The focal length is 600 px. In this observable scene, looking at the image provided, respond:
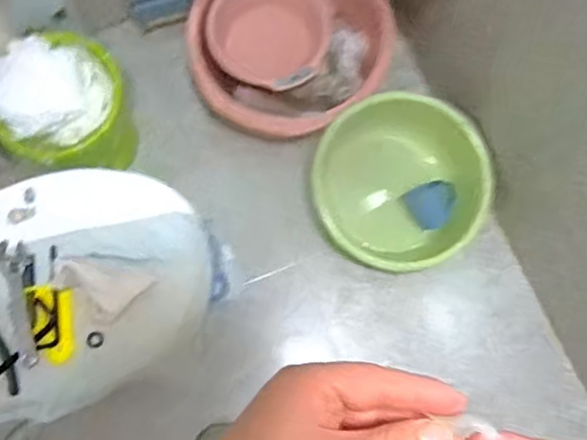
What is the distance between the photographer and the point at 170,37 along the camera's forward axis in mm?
1342

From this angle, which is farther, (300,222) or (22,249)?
(300,222)

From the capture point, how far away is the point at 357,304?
1.257 m

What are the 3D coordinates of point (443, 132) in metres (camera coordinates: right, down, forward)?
(0.298, -0.174, 1.223)

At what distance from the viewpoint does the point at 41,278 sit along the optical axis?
2.822 ft

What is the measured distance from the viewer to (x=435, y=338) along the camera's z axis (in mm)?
1252

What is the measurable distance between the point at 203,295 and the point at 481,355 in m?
0.654

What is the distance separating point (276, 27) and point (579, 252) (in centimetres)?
75.0

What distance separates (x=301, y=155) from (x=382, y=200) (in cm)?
19.5

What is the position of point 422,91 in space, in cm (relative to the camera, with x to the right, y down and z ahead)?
(28.5, -28.5, 135.4)

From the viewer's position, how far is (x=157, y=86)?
4.410ft

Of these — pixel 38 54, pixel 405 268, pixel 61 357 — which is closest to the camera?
pixel 61 357

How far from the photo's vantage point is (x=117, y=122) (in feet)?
3.680

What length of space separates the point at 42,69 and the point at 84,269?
540mm

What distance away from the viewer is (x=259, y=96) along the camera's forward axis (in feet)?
4.267

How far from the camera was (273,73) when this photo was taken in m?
1.351

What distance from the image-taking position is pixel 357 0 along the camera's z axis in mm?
1342

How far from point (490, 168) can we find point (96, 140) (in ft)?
2.512

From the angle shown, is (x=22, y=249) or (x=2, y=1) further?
(x=2, y=1)

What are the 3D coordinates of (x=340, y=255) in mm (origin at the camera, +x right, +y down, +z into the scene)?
(96, 74, 1249)

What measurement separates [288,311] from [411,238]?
303mm

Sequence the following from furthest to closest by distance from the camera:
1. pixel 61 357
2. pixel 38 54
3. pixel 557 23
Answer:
pixel 38 54 > pixel 557 23 > pixel 61 357
